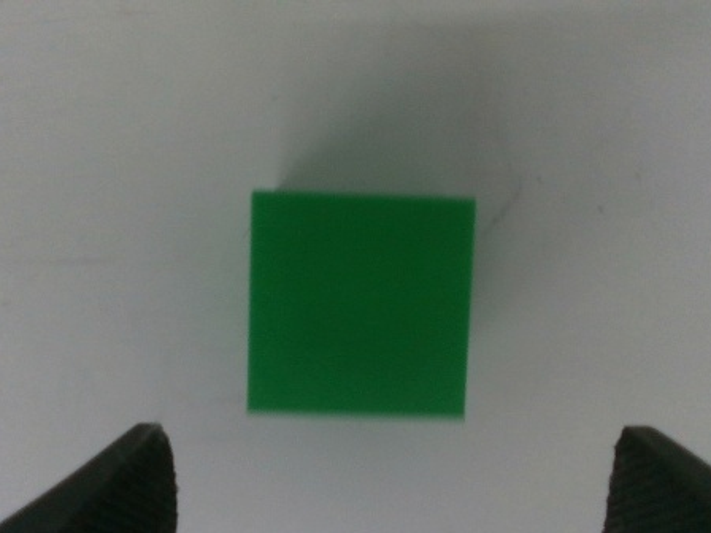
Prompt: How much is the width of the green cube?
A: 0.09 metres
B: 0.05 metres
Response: B

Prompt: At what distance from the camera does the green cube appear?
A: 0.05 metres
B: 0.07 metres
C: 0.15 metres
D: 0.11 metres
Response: C

